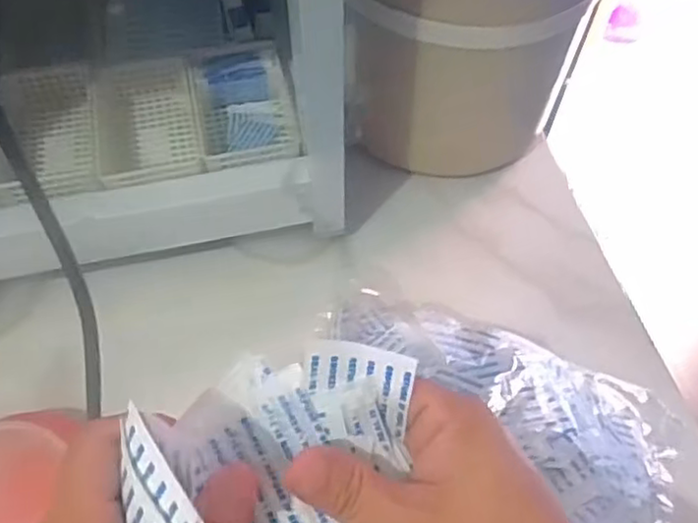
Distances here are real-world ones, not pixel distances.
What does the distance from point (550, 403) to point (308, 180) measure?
237mm

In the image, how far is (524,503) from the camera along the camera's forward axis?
267mm

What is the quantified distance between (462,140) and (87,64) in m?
0.33

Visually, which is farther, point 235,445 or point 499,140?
point 499,140

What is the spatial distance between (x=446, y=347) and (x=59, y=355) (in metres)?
0.30

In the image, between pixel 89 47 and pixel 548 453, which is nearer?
pixel 548 453

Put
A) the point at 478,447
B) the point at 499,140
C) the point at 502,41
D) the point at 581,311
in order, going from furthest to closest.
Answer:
1. the point at 499,140
2. the point at 581,311
3. the point at 502,41
4. the point at 478,447

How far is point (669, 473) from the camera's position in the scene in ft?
1.56

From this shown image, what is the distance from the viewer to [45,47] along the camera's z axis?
0.58 meters

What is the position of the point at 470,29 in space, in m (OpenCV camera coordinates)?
(0.086, -0.163, 0.477)

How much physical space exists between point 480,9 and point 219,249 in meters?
0.28

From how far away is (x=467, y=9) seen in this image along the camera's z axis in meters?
0.47

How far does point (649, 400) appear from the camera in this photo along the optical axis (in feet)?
1.66

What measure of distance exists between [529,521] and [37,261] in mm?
407

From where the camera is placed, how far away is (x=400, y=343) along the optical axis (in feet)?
1.66

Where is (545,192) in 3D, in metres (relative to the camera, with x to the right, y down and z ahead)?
(0.180, -0.064, 0.621)

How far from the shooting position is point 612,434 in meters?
0.48

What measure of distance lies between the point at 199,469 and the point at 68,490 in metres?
0.05

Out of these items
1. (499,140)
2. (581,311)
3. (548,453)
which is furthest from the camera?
(499,140)

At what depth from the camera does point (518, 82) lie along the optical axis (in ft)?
1.89

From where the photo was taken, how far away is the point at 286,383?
0.943 feet

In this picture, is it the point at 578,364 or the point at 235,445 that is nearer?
the point at 235,445

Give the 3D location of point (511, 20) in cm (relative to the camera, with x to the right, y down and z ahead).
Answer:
(11.4, -16.9, 47.3)
